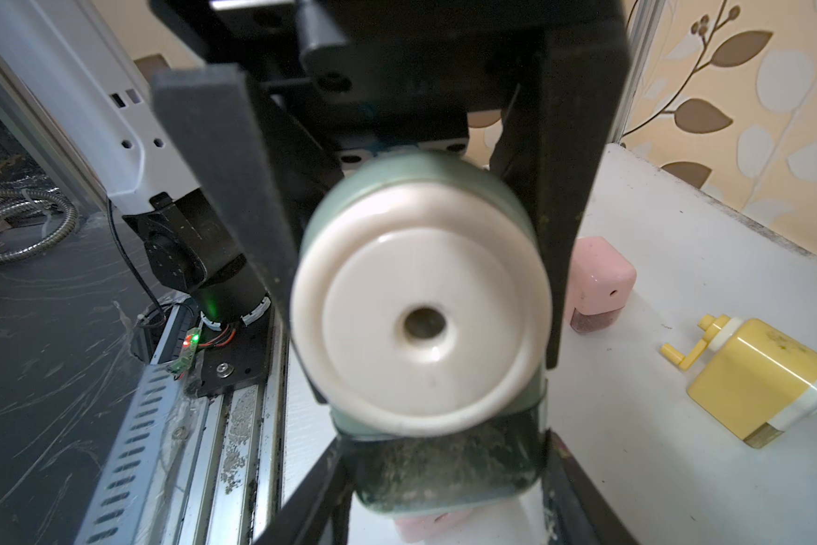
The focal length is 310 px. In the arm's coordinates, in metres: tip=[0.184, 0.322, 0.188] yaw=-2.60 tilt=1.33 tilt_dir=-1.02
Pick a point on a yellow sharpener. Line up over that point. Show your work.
Yellow sharpener: pixel (763, 380)
Spot straight below the gripper: (449, 455)
Error right in the image: about 0.240 m
Error up in the image: about 0.098 m
Image right, in the arm's axes = (cos(yaw), sin(yaw)) = (cos(-2.60), sin(-2.60)) = (-0.857, -0.516)
Image up, in the arm's axes = (-sin(yaw), cos(yaw)) = (0.516, -0.857)
Move = error right * image right + error up * image up = 0.240 * (-0.857, -0.516) + 0.098 * (0.516, -0.857) = (-0.155, -0.208) m
Target = tip + move = (0.184, 0.322) + (-0.155, -0.208) = (0.029, 0.114) m
Distance to move = sqrt((-0.155)^2 + (-0.208)^2) = 0.259 m
Already lined up (within 0.02 m)? 0.259 >= 0.02, so no
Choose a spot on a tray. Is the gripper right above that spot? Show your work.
Tray: pixel (501, 490)
Spot straight below the gripper: (449, 455)
Error right in the image: about 0.015 m
Error up in the image: about -0.006 m
Image right, in the arm's axes = (cos(yaw), sin(yaw)) = (cos(-2.60), sin(-2.60)) = (-0.857, -0.516)
Image up, in the arm's axes = (-sin(yaw), cos(yaw)) = (0.516, -0.857)
Move = error right * image right + error up * image up = 0.015 * (-0.857, -0.516) + (-0.006) * (0.516, -0.857) = (-0.016, -0.003) m
Target = tip + move = (0.184, 0.322) + (-0.016, -0.003) = (0.168, 0.319) m
Distance to move = sqrt((-0.016)^2 + (-0.003)^2) = 0.016 m
Lined up (within 0.02 m)? 0.016 < 0.02, so yes
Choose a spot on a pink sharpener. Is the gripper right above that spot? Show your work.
Pink sharpener: pixel (597, 281)
Spot straight below the gripper: (449, 455)
Error right in the image: about 0.142 m
Error up in the image: about 0.192 m
Image right, in the arm's axes = (cos(yaw), sin(yaw)) = (cos(-2.60), sin(-2.60)) = (-0.857, -0.516)
Image up, in the arm's axes = (-sin(yaw), cos(yaw)) = (0.516, -0.857)
Move = error right * image right + error up * image up = 0.142 * (-0.857, -0.516) + 0.192 * (0.516, -0.857) = (-0.023, -0.238) m
Target = tip + move = (0.184, 0.322) + (-0.023, -0.238) = (0.161, 0.084) m
Distance to move = sqrt((-0.023)^2 + (-0.238)^2) = 0.239 m
Lined up (within 0.02 m)? 0.239 >= 0.02, so no
